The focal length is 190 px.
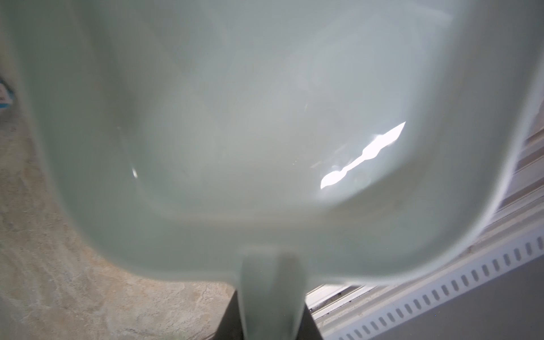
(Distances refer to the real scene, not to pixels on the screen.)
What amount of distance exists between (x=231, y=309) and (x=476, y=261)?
0.273 metres

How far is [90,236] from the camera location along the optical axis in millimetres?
166

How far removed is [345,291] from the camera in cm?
21.0

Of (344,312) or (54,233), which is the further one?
(344,312)

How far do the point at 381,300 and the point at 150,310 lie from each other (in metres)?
0.263

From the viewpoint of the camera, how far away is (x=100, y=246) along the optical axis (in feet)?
0.550

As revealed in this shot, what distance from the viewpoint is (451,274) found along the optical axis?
206 mm

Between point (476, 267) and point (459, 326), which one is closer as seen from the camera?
point (476, 267)

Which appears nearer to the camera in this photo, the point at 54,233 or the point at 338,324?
the point at 54,233

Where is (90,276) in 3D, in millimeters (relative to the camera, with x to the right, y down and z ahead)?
(-180, 93, 197)

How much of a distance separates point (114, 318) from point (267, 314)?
0.242m

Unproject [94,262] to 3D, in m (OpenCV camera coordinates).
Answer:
(-0.170, 0.077, 0.191)

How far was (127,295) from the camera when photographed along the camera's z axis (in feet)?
0.679

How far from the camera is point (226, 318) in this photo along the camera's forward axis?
0.067 meters

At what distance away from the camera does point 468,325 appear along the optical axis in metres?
0.235

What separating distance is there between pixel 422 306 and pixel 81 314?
39.3 centimetres

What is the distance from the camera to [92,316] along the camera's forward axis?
216mm
